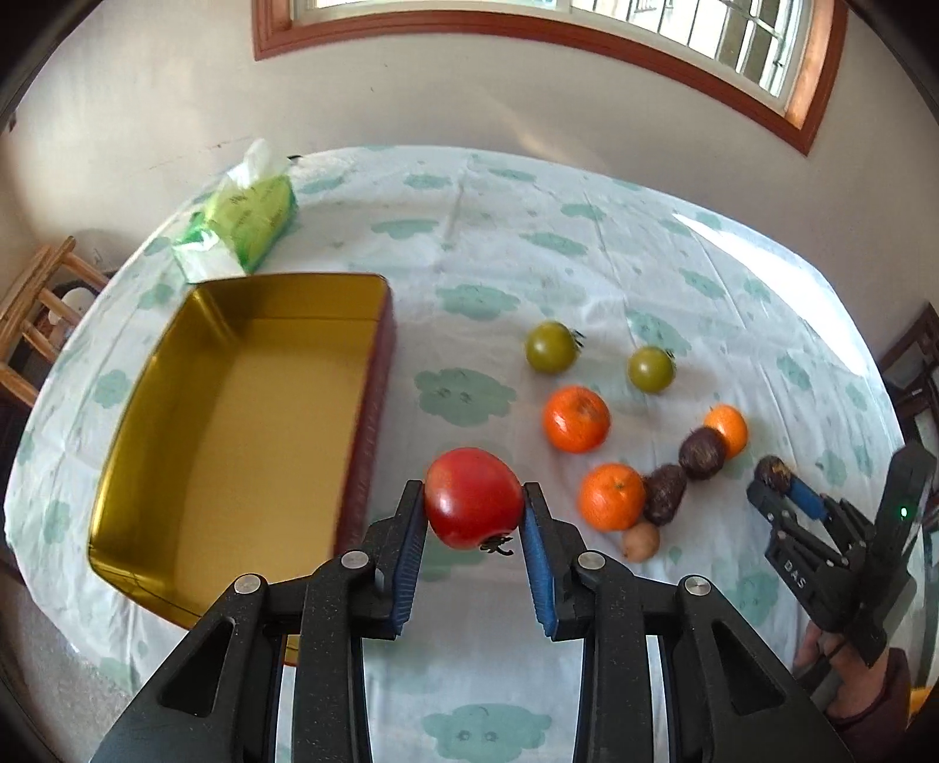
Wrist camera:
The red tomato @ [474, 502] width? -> 3.0 cm
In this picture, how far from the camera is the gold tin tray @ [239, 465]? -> 20.0 cm
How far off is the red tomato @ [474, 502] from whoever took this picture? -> 10.2 cm
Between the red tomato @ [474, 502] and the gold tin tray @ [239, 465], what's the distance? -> 18.2 cm
